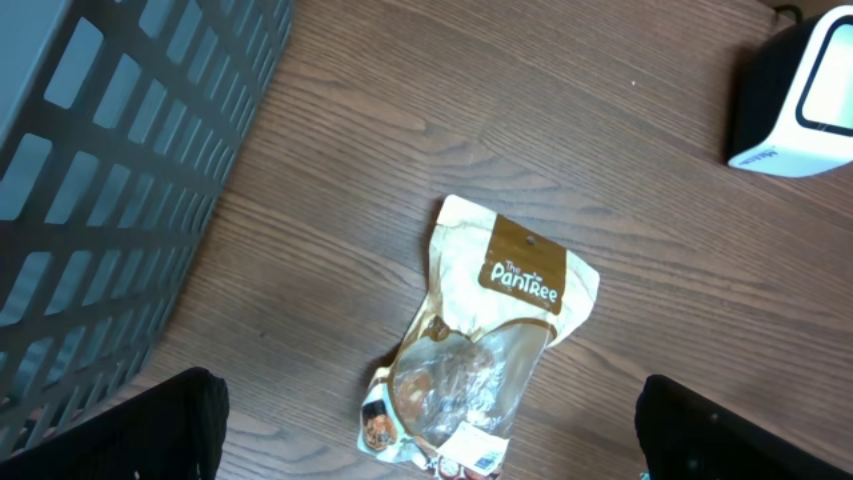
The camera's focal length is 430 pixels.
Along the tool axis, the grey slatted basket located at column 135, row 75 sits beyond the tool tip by 10 cm.
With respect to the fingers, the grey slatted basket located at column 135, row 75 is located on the left.
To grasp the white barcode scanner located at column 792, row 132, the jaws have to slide right.
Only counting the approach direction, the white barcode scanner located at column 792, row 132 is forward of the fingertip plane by 29 cm.
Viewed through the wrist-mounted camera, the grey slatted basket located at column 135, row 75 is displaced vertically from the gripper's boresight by 6 cm up.
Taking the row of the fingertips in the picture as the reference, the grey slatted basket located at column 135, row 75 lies above it.
